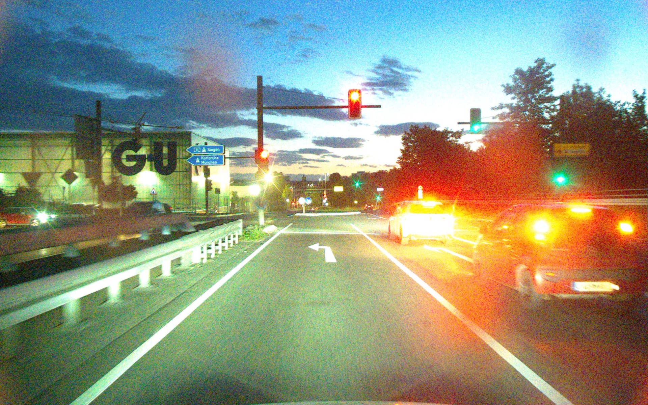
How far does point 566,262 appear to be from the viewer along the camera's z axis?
7294 mm

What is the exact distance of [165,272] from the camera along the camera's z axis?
406 inches

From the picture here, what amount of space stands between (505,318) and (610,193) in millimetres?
30994

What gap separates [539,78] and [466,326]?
45.7 meters

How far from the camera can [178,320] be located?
666 cm

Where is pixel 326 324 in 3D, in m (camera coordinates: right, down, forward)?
(-0.04, 1.46, 6.66)

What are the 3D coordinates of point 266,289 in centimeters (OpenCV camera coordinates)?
(-106, 144, 913)

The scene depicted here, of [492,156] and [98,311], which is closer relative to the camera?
[98,311]

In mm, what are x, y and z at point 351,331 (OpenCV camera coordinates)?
(253, 1439, 6195)

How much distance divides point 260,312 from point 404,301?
7.34ft

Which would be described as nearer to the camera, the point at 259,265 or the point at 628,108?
the point at 259,265

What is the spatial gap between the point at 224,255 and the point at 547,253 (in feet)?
29.1

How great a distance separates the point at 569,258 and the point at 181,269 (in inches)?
302

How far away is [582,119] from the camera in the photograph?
39664 millimetres

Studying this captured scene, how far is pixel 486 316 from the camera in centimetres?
715

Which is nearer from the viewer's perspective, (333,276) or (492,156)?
(333,276)

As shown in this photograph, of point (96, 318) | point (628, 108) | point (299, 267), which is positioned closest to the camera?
point (96, 318)

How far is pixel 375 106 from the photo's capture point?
2721 centimetres

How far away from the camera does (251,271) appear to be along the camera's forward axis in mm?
11302

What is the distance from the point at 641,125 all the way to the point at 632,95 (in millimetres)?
1886

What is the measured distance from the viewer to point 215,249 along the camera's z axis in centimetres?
1362

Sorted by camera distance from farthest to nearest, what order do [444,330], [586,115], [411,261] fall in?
[586,115]
[411,261]
[444,330]

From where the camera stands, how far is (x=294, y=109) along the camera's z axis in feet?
88.8
